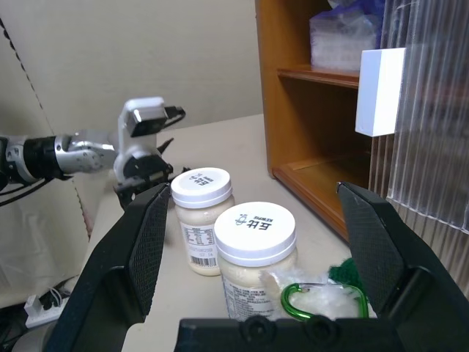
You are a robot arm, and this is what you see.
What's the physical length of the door handle @ 379,91? Give it in centimetres. Round it.
Answer:
5
What distance is the door handle @ 379,91 from the camera at? Give it in centimetres. Round it.
Answer:
18
